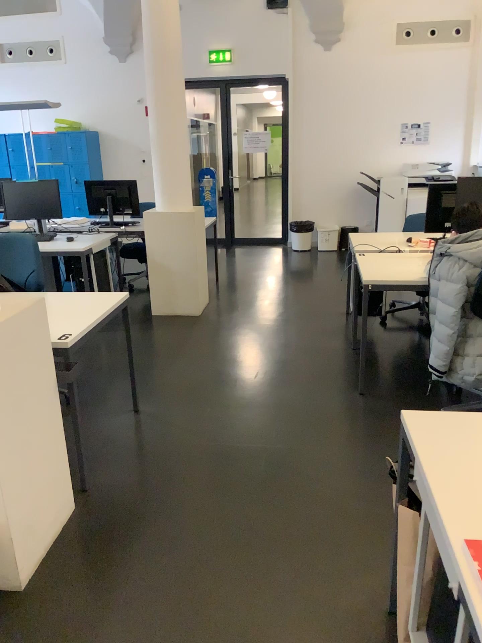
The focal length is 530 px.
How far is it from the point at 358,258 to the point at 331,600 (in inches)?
90.3

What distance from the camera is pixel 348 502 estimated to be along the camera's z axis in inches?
91.0

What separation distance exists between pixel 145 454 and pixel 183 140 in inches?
117

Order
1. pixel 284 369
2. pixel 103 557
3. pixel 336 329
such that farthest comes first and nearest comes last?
pixel 336 329 → pixel 284 369 → pixel 103 557

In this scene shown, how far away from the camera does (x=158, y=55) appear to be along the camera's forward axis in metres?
4.40

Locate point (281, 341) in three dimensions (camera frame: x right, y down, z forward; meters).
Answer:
(0.33, 0.21, 4.22)

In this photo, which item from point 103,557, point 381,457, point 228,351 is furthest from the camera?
point 228,351

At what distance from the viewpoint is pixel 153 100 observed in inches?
178

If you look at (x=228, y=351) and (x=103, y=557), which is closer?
(x=103, y=557)

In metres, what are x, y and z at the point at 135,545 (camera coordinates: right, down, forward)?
(-0.41, 0.90, 2.09)

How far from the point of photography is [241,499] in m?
2.34

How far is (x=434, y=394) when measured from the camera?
3.22 metres

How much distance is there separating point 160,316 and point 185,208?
1003 mm

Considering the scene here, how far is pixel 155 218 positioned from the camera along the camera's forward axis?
4809 mm

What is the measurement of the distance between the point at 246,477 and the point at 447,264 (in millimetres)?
1474

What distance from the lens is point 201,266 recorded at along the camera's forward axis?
4926 mm

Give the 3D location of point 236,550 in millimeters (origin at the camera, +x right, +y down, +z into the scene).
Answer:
(-15, 901, 2045)

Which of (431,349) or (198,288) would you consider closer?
(431,349)

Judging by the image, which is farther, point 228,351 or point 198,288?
point 198,288

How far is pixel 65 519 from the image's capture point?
223 centimetres

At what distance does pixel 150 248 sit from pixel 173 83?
1425 mm

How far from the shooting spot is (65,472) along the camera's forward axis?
2.22 meters

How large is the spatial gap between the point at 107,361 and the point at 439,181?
2.74 m
